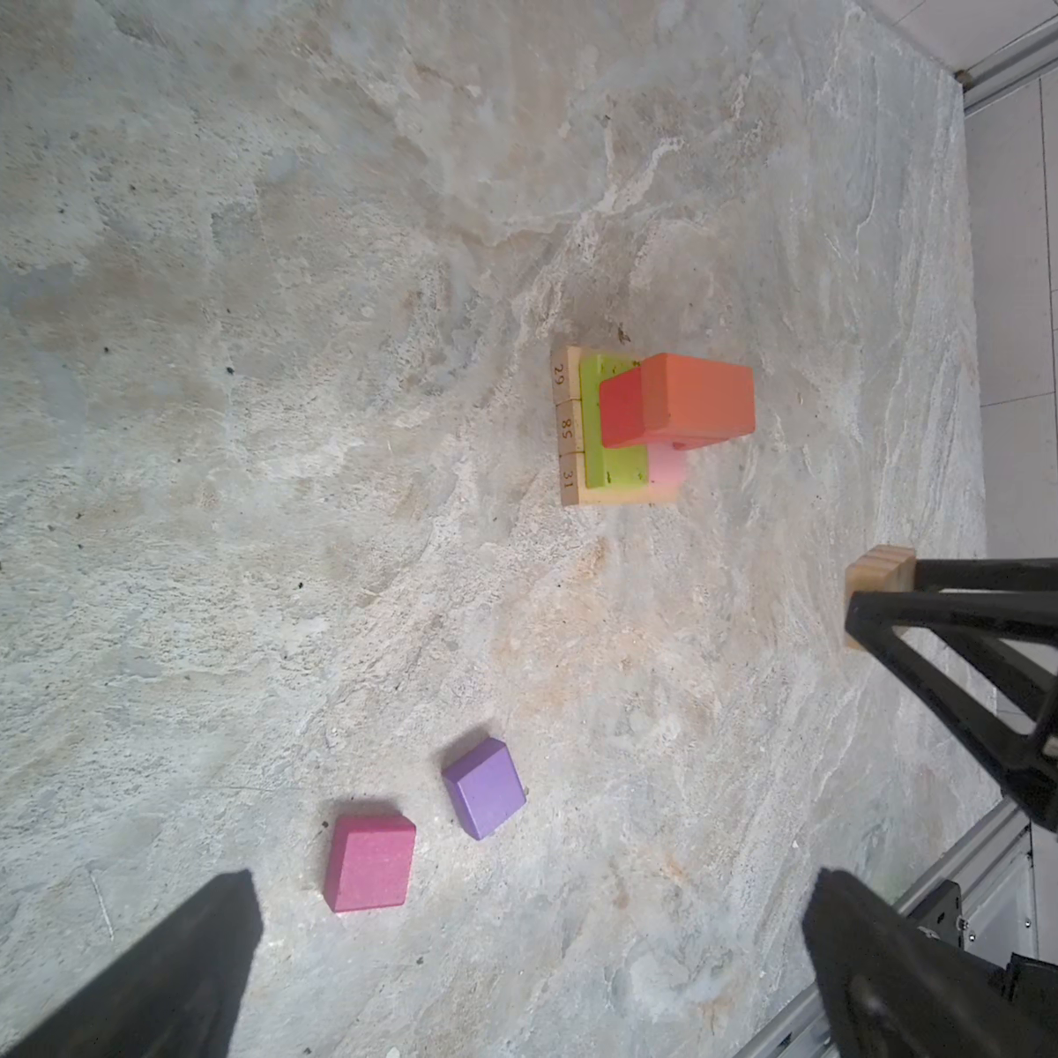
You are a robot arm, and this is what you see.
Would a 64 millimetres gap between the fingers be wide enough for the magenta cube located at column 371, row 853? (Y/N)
Y
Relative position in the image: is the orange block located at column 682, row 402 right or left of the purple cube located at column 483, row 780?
right
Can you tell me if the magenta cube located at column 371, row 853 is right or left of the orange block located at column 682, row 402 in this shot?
left
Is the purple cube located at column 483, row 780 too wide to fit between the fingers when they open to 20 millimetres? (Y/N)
Y
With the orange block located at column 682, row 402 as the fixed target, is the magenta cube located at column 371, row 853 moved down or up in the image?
up
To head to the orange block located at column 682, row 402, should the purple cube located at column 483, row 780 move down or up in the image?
up
